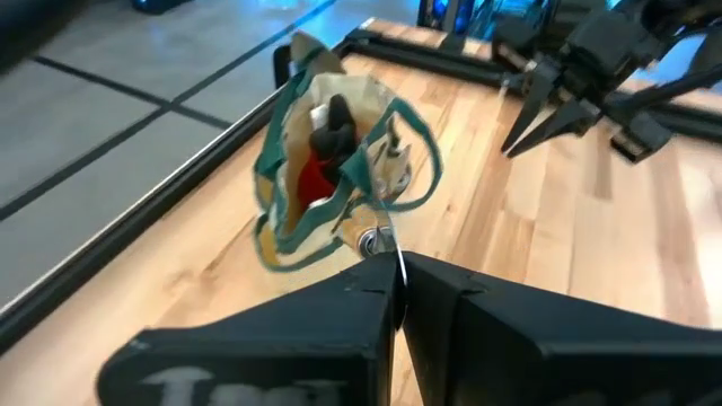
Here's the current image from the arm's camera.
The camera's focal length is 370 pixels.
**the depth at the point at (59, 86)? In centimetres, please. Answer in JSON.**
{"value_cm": 228.4}

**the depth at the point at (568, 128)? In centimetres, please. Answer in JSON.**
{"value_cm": 34.4}

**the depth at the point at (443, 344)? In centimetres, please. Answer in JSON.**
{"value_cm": 7.4}

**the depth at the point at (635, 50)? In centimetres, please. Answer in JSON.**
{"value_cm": 28.3}

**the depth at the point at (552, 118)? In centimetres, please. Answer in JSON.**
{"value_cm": 34.3}

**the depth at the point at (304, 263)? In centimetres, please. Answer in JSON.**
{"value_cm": 27.3}

